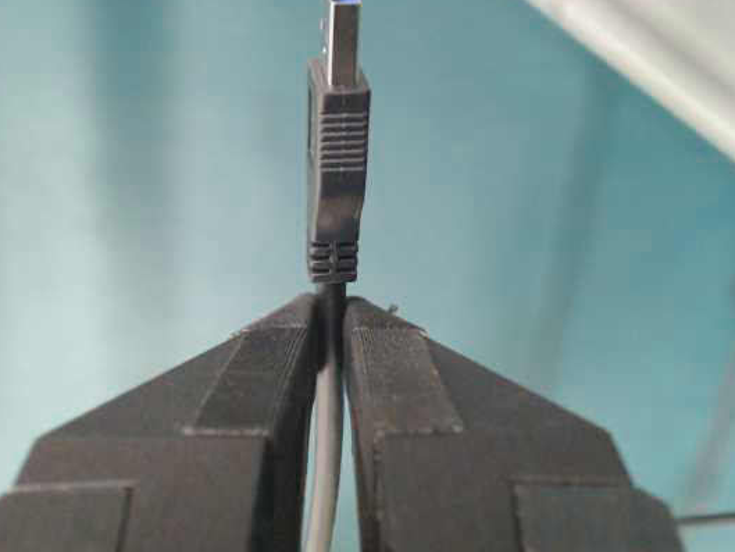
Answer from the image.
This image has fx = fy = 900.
From the viewpoint of this photo, the point at [442, 287] is 401mm away.
Of the point at [357, 159] and the point at [106, 259], the one sitting further away is the point at [106, 259].
Between the point at [467, 78] and the point at [7, 472], the one closer to the camera is the point at [467, 78].
The point at [110, 185] has a depth from the camera of 377mm.
